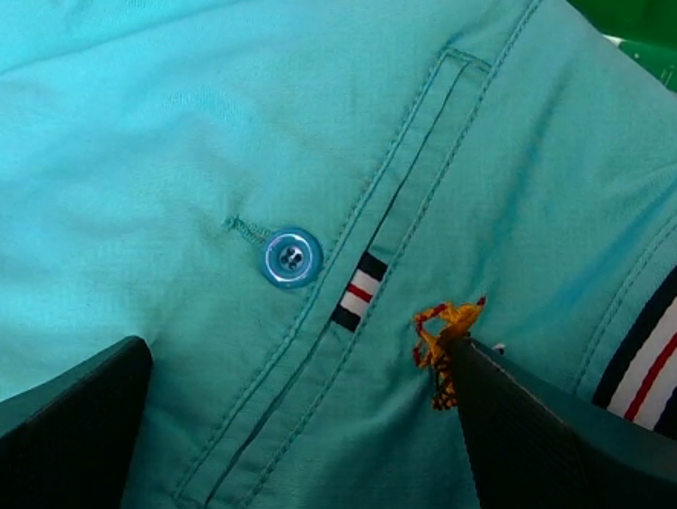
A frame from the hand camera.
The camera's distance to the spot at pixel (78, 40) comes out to 7.7 in.
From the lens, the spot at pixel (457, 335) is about 5.6 in away.
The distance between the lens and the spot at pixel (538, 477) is 3.9 in.
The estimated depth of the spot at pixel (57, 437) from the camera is 3.7 in.
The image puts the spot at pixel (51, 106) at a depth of 7.3 in.
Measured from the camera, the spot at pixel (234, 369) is 5.5 in away.
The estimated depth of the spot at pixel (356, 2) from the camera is 6.5 in.
